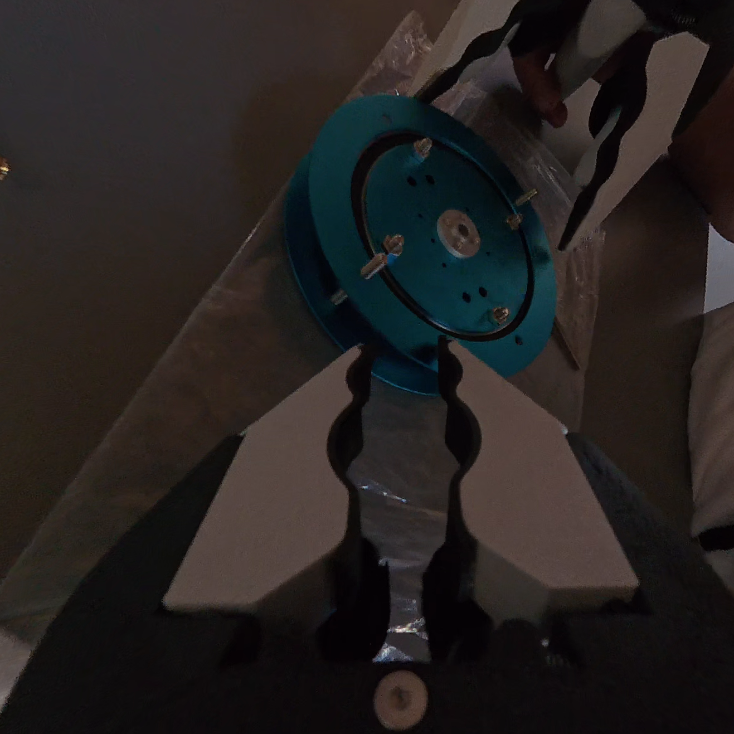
[request] Depth estimate for the surface at (460, 242), please. Use cm. No need to be exact. Leave out the unit.
[reply] 17
[request] Find the depth of the surface at (581, 394). Use cm. No need to be exact. Leave out the unit.
[reply] 23
[request] If you stretched a string from the surface at (552, 334) straight to the surface at (193, 261), how long would it be? Use cm. No need to be exact. Leave out the unit.
[reply] 17
[request] Looking at this photo, is the surface at (552, 334) or the surface at (193, 261) farther from where the picture was taken?
[reply] surface at (552, 334)
[request] camera to the surface at (223, 562) distance pls
Use cm. No need to be exact. Leave out the unit.
[reply] 7
[request] What distance is the surface at (368, 441) from the camera at? Use cm. No need to be exact. Leave out the unit.
[reply] 16
[request] Work out how far the surface at (132, 52) is from the camera's viewpoint. Use cm. No need to be exact. Leave out the unit.
[reply] 16
